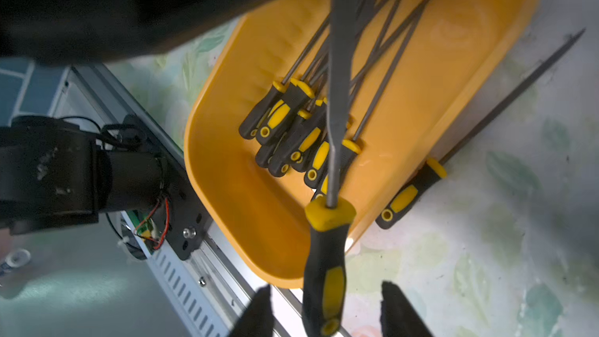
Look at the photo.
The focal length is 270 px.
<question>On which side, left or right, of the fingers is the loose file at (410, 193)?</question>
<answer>right</answer>
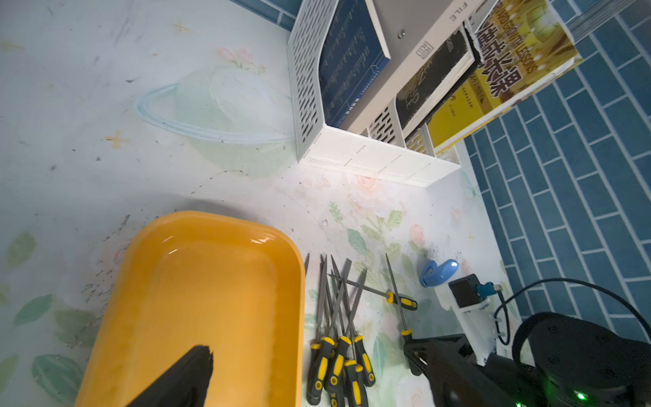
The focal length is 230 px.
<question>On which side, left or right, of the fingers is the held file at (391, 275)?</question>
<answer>right</answer>
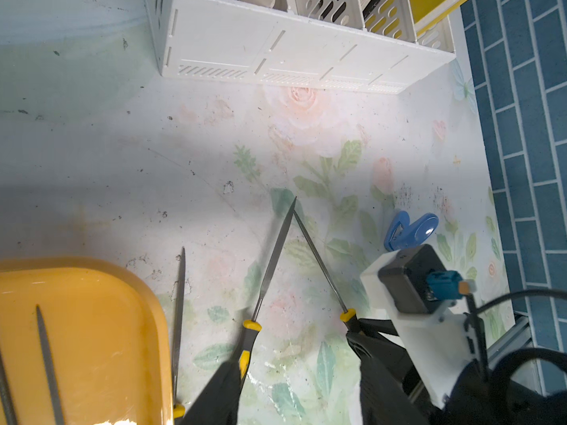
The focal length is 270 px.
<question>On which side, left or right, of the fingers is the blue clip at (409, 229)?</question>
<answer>right</answer>
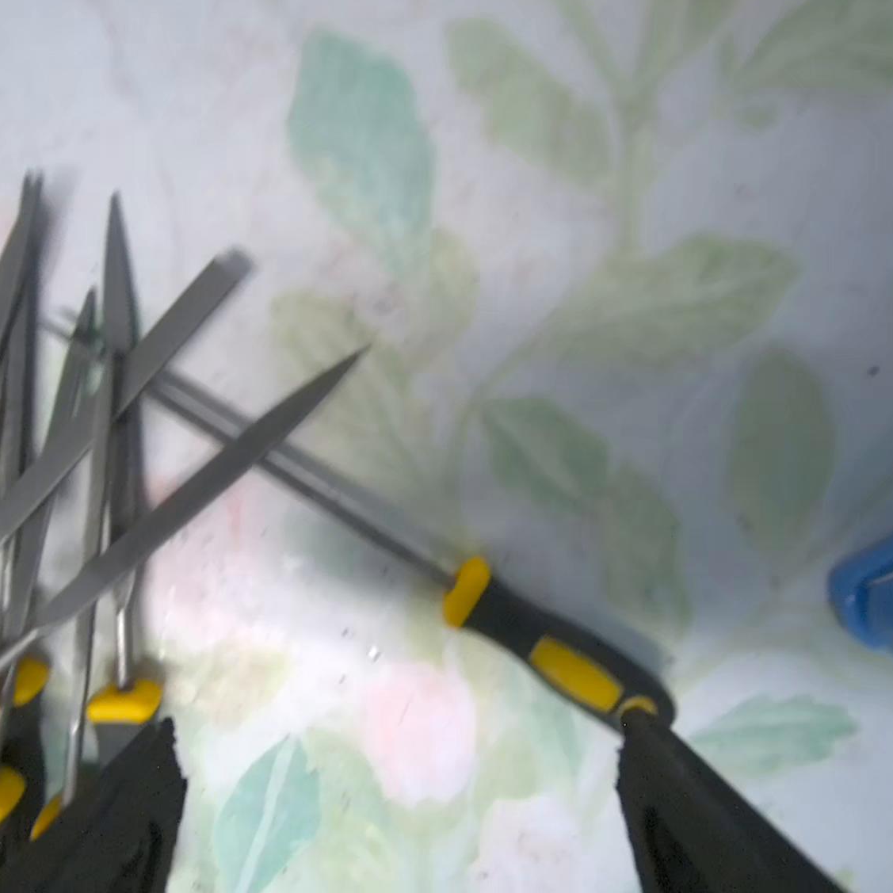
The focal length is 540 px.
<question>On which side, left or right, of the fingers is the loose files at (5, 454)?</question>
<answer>left</answer>
